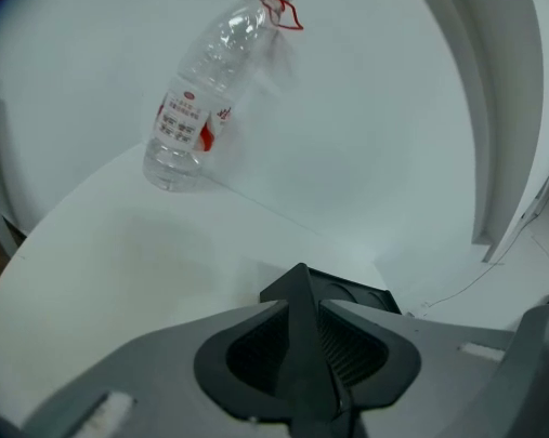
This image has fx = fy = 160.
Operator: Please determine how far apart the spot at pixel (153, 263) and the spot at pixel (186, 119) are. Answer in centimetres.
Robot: 15.9 centimetres
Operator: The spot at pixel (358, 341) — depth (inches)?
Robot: 2.4 inches
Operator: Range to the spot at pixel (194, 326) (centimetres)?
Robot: 7.2 centimetres
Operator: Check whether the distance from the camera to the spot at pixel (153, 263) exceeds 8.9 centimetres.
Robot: Yes
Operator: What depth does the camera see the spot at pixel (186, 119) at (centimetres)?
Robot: 16.4 centimetres
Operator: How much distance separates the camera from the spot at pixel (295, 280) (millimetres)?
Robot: 153 millimetres
